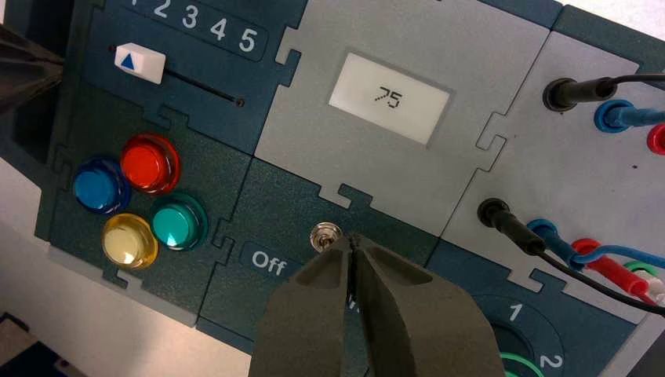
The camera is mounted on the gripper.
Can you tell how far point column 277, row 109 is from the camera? Approx. 15.8 cm.
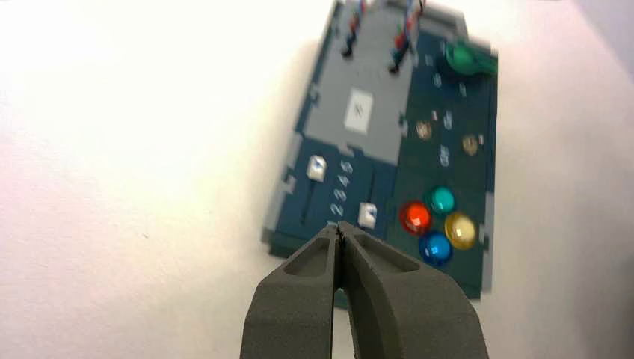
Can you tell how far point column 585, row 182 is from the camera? Approx. 47.2 cm.
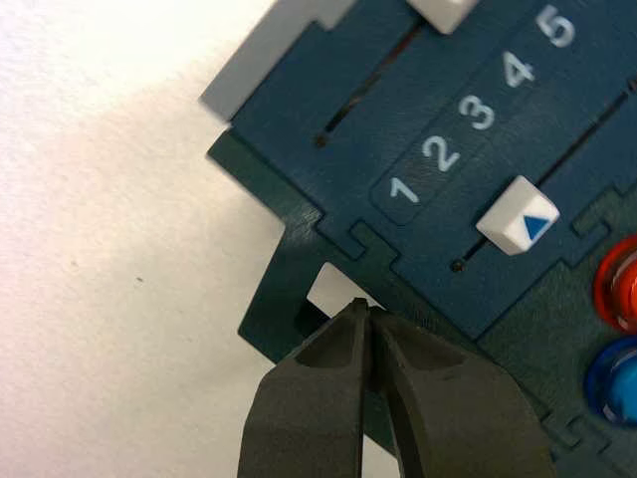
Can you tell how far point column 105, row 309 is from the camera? Approx. 21.2 cm.
